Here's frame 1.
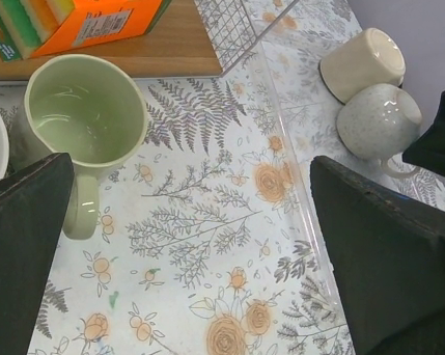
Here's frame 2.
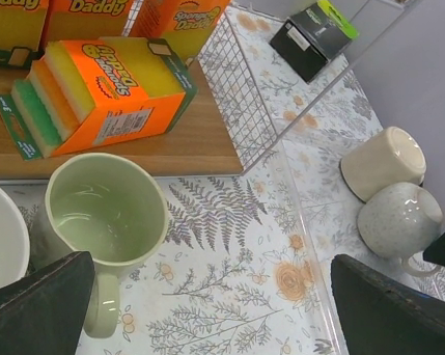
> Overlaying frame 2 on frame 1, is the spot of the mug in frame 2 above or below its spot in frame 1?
Below.
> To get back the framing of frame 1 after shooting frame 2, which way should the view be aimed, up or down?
Down.
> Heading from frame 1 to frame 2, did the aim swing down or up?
Up.
